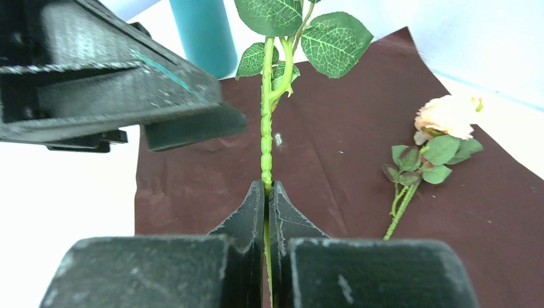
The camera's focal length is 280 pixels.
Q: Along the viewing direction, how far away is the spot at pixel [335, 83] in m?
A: 0.502
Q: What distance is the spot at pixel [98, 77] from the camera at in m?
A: 0.111
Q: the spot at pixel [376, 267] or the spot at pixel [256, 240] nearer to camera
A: spot at pixel [376, 267]
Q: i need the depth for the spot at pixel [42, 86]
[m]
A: 0.109
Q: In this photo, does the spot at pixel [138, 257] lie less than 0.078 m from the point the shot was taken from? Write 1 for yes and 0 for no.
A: 1
